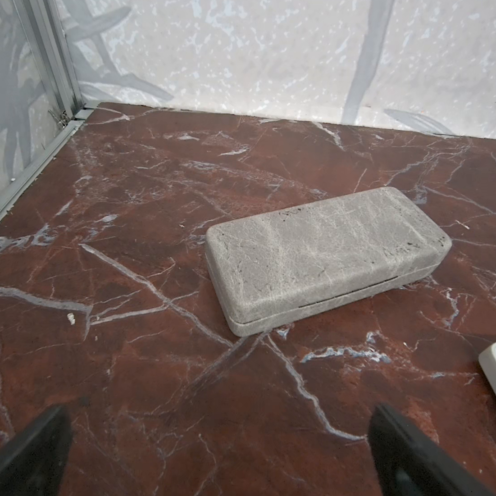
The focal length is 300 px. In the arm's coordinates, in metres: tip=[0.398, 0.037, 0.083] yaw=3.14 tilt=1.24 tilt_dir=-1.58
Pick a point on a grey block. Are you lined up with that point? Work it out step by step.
Grey block: pixel (295, 262)
Spot straight below the gripper: (215, 476)
Error right in the image ≈ 0.050 m
Error up in the image ≈ 0.096 m
Image right, in the arm's axes = (cos(yaw), sin(yaw)) = (cos(3.14), sin(3.14)) = (-1.000, 0.002)
Image up, in the arm's axes = (-sin(yaw), cos(yaw)) = (-0.002, -1.000)
Move = error right × image right + error up × image up = 0.050 × (-1.000, 0.002) + 0.096 × (-0.002, -1.000) = (-0.050, -0.096) m
New position = tip + move = (0.398, 0.037) + (-0.050, -0.096) = (0.348, -0.059) m
Distance to move = √((-0.050)² + (-0.096)²) = 0.108 m
Lined up (within 0.02 m)? 0.108 ≥ 0.02, so no
